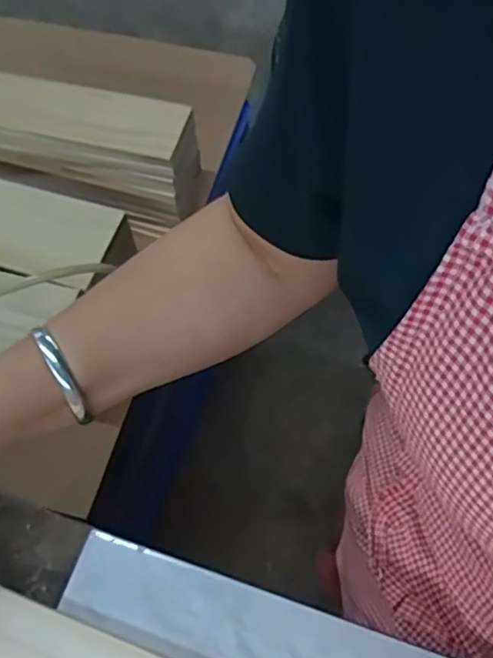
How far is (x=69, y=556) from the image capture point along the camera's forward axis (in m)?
0.382

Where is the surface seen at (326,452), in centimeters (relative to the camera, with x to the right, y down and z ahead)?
(14.4, 22.4, 109.5)

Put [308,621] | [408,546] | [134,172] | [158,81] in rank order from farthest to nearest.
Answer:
[158,81] > [134,172] > [408,546] > [308,621]

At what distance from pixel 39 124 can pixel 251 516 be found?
0.666 meters

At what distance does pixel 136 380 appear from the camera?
35.5 centimetres

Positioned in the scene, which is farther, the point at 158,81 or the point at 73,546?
the point at 158,81

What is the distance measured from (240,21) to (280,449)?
108.4 cm

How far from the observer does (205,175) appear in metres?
0.829

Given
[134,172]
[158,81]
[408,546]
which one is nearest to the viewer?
[408,546]

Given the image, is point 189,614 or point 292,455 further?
point 292,455

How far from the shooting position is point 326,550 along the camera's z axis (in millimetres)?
1043

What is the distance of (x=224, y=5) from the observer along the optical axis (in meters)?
1.571

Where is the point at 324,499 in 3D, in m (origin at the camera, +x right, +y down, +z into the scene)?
(0.137, 0.301, 1.070)

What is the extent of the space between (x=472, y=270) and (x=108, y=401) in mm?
221

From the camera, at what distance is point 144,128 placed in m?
0.703

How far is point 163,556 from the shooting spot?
37.1 centimetres

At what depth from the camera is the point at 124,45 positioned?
98.3cm

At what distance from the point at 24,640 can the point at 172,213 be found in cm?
52.2

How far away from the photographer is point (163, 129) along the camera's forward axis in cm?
70.0

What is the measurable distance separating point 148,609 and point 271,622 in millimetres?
74

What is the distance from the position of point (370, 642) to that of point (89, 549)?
0.580 feet

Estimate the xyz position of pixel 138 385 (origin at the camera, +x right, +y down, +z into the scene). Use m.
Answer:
(-0.063, 0.034, 0.357)

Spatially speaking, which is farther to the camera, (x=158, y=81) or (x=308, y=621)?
(x=158, y=81)
